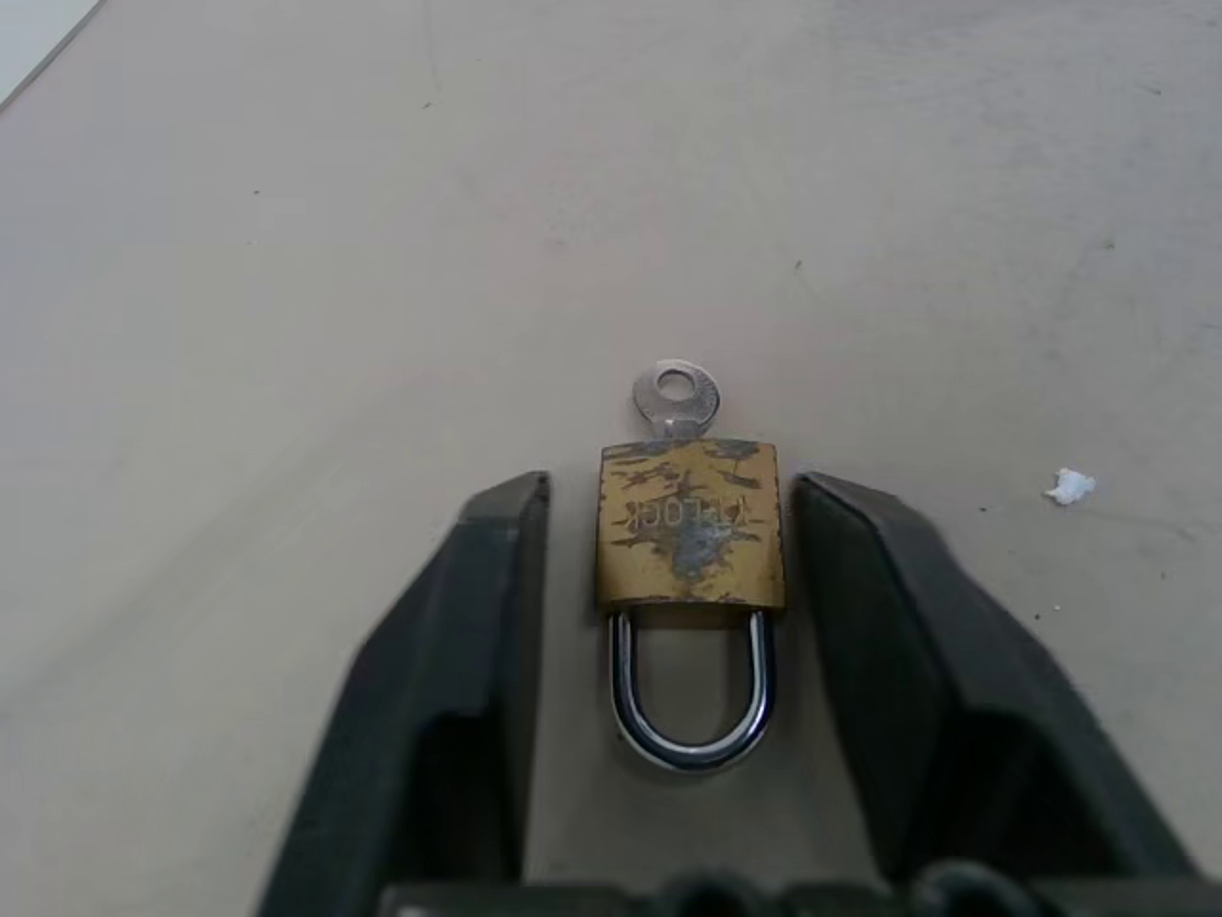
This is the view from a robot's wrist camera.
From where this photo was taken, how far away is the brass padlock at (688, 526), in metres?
0.097 m

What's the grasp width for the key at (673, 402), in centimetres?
1.2 cm

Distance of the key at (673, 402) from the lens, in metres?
0.108 m

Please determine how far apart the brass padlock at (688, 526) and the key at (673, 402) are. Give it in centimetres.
2.0 cm

